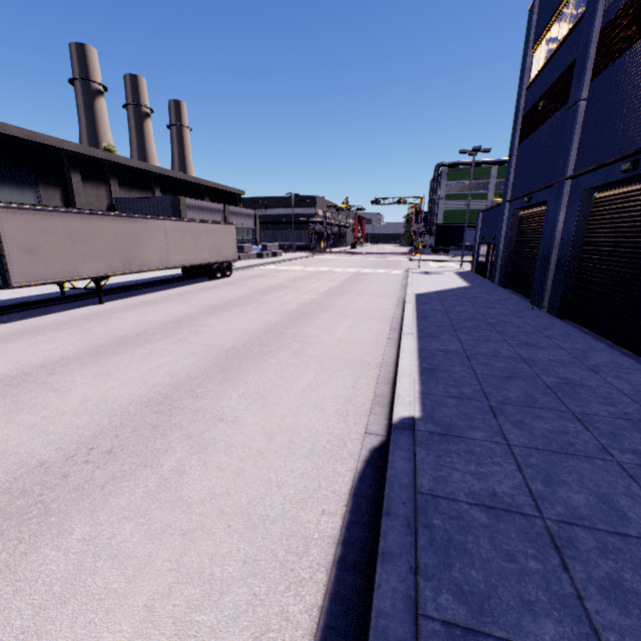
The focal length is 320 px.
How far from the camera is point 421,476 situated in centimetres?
382

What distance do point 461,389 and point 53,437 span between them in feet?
22.6

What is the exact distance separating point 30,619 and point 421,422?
4.64 metres

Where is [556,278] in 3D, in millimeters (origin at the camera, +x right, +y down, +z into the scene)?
(9021, -1590, 12258)

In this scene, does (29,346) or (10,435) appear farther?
(29,346)

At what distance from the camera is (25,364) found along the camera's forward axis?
7719 millimetres

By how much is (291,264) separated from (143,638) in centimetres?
3478

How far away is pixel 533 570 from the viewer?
2.75 metres

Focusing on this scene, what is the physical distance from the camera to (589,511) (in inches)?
132

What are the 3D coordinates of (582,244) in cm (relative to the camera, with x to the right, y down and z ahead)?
(915, -264, 1120)

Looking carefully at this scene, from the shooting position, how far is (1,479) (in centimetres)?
408

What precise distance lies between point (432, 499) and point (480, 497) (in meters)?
0.54

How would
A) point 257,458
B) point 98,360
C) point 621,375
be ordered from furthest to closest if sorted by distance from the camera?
1. point 98,360
2. point 621,375
3. point 257,458

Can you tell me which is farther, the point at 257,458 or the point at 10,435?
the point at 10,435

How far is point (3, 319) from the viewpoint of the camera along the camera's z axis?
38.3 feet

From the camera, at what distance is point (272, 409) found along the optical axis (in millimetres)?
5797

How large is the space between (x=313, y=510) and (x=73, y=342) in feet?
30.3

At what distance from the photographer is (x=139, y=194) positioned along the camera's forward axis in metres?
36.2

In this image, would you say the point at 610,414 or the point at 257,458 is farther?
the point at 610,414

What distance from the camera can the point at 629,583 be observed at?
2650 millimetres

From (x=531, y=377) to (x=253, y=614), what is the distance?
643 cm

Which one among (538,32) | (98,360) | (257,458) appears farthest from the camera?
(538,32)

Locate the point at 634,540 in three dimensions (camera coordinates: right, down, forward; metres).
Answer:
(2.97, 2.08, 3.03)
